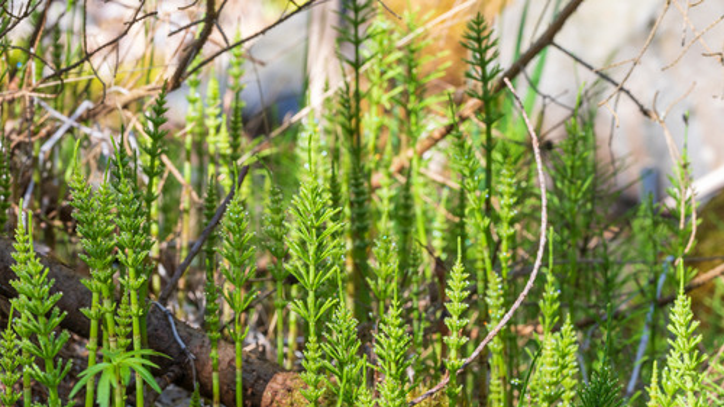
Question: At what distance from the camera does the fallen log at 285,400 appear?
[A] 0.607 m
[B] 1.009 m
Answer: B

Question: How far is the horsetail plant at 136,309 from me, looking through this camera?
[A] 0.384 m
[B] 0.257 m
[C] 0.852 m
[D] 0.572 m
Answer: C

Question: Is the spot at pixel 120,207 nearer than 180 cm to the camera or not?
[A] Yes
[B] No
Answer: A

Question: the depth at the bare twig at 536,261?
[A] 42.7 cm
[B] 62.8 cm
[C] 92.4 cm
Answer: C

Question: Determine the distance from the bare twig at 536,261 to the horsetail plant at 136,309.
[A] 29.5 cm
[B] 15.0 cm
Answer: A

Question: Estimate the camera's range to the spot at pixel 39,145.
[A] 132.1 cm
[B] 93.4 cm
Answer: A

